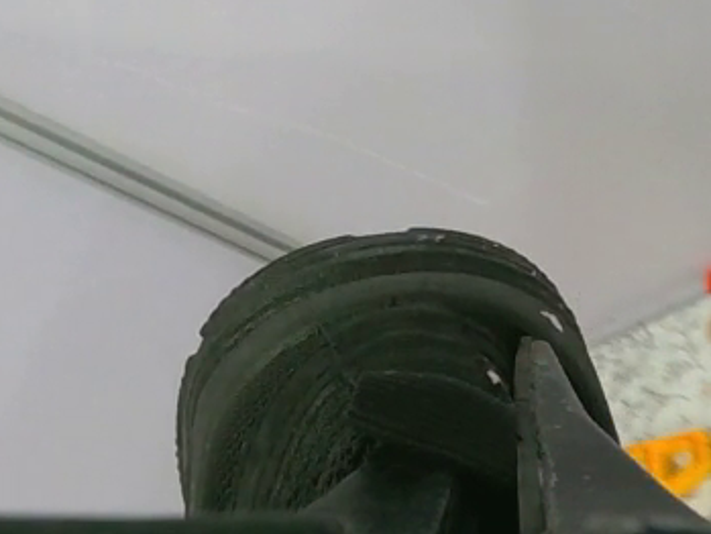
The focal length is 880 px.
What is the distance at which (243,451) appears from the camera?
149 mm

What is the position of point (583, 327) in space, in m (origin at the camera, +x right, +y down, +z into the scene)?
(0.262, 0.069, 0.984)

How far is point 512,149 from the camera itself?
0.763 meters

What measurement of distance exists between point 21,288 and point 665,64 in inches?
24.28

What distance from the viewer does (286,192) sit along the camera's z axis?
918 mm

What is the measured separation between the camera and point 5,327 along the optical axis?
2.837ft

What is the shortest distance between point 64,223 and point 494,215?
0.421 metres

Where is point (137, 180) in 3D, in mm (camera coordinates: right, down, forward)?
(-216, -89, 946)

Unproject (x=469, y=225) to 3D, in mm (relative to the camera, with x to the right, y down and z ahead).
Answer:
(116, -42, 878)

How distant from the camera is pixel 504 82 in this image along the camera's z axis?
27.52 inches

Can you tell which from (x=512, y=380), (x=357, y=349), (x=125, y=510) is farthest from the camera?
(x=125, y=510)

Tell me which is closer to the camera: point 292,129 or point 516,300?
point 516,300

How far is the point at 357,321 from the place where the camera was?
0.150 m

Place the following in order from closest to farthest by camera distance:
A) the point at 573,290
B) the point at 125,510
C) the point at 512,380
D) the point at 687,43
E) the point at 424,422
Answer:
the point at 424,422 < the point at 512,380 < the point at 687,43 < the point at 125,510 < the point at 573,290

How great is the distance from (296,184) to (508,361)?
0.776 meters

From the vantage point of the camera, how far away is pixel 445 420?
10.1cm

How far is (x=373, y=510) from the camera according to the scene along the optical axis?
0.080 m

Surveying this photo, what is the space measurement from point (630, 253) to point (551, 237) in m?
0.081

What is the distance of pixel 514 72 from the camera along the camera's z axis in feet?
2.252

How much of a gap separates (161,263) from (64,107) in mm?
176

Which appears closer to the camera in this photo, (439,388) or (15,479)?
(439,388)

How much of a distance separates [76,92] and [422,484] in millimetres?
847

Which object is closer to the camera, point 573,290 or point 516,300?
point 516,300
